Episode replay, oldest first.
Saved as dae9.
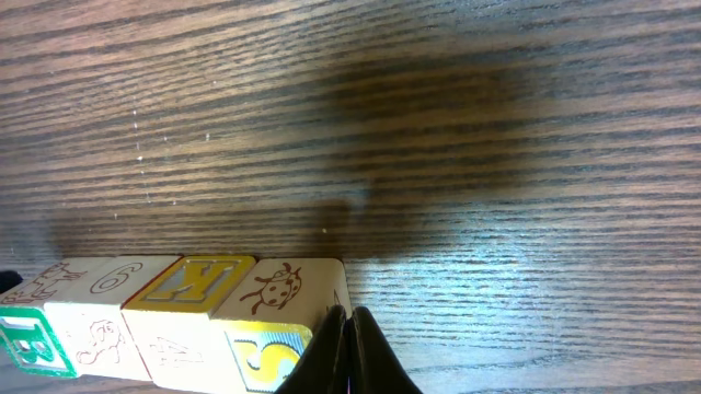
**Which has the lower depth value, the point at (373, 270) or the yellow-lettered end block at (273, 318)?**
The yellow-lettered end block at (273, 318).

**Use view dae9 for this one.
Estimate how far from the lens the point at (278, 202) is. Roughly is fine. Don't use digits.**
Eleven centimetres.

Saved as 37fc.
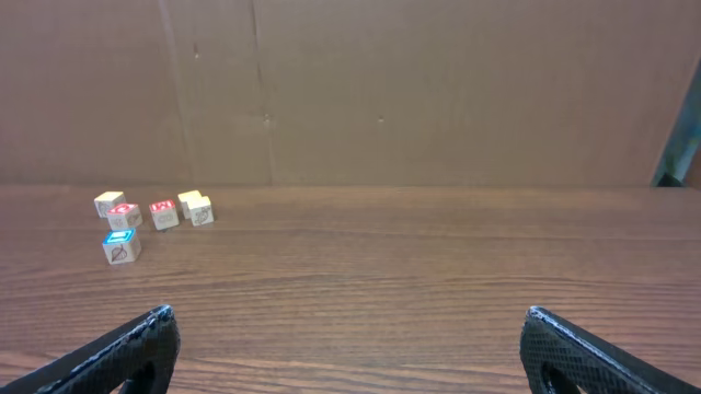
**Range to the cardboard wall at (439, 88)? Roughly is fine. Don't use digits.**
Fifty-six centimetres.

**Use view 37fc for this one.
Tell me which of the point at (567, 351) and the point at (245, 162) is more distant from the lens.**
The point at (245, 162).

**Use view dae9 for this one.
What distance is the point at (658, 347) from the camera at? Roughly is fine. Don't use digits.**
Ten centimetres.

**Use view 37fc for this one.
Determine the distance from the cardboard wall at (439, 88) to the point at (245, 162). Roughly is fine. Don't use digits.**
Thirty-six centimetres.

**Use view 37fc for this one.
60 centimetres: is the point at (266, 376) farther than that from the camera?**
No.

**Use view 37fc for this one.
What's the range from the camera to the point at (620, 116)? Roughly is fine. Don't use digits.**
Fifty-seven centimetres.

